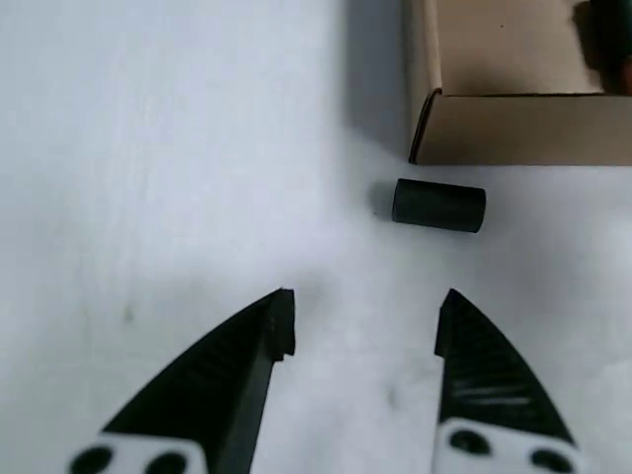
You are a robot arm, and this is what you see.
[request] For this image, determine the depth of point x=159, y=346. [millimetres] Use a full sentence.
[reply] Measured from the camera, point x=159, y=346 is 175 millimetres away.
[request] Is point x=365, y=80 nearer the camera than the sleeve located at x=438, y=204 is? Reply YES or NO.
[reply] NO.
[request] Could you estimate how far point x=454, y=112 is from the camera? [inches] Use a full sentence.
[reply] The z-distance from the camera to point x=454, y=112 is 6.4 inches.
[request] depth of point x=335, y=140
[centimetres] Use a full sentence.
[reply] From the lens, point x=335, y=140 is about 20.5 centimetres away.
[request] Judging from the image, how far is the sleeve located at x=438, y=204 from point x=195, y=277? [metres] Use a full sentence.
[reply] Between the sleeve located at x=438, y=204 and point x=195, y=277, the distance is 0.104 metres.
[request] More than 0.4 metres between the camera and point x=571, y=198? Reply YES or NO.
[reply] NO.
